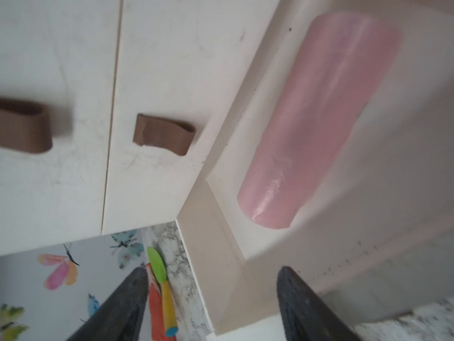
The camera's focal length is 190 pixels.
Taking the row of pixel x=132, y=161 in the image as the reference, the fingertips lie below it.
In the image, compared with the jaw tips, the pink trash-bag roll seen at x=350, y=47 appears higher.
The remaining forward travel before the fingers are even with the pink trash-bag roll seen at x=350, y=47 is 2 inches.
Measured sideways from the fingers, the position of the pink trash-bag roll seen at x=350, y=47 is 3 inches right.
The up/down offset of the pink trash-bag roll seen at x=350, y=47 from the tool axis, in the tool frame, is 4 inches up.
